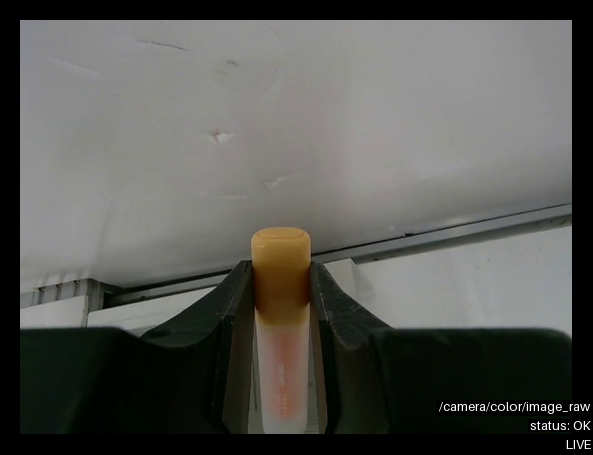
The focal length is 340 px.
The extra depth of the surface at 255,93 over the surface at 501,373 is 14 cm.
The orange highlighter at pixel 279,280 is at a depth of 13 cm.
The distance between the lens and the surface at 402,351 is 3 cm.
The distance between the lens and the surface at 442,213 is 31 cm.
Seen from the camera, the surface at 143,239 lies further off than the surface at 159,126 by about 13 cm.
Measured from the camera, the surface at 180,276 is 42 cm away.
